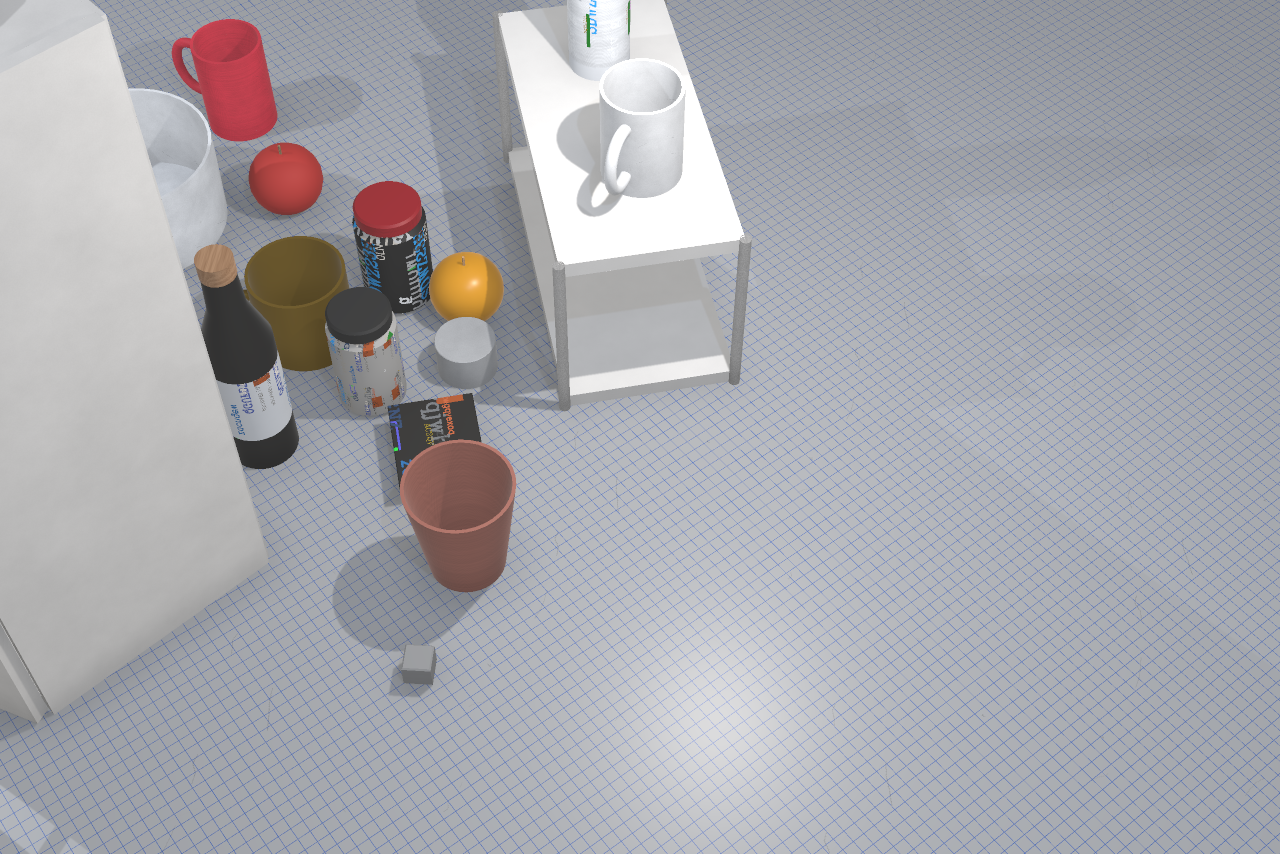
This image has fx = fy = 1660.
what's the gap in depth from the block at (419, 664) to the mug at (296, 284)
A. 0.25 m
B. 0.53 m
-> A.
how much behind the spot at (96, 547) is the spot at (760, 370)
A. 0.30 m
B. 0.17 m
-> A.
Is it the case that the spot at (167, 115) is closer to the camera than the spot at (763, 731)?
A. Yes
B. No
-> B.
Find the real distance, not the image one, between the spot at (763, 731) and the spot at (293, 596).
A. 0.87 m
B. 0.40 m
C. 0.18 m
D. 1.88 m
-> B.
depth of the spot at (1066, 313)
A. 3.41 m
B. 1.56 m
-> B.
